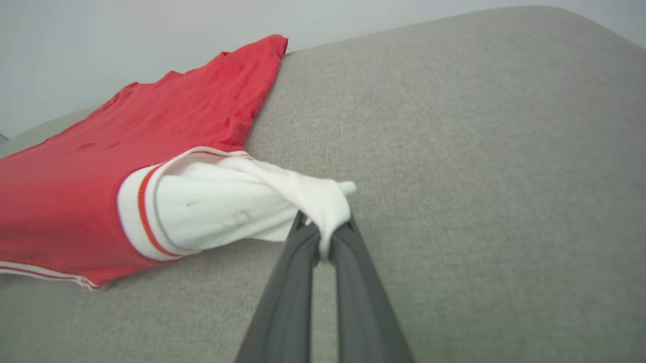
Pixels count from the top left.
**Question:** How far into the scene is the point at (227, 207), counting from the camera? I need it in meters. Reply in plain English.
**Answer:** The distance from the camera to the point at (227, 207) comes out to 0.124 meters.

**Question:** i need the depth for the point at (495, 118)
I need it in meters. Reply in plain English.
**Answer:** The camera is separated from the point at (495, 118) by 0.190 meters.

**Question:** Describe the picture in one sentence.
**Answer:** A dark two-fingered gripper is pinching the white part of a red and white garment lying on a grey surface.

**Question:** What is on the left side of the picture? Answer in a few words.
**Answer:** A red and white garment

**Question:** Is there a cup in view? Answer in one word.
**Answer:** No

**Question:** Farther one, the point at (428, 248) or the point at (488, 347)? Reply in plain English.
**Answer:** In terms of distance to the camera, between the point at (428, 248) and the point at (488, 347) the larger belongs to the point at (428, 248).

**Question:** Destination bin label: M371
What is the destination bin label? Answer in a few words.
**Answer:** M371

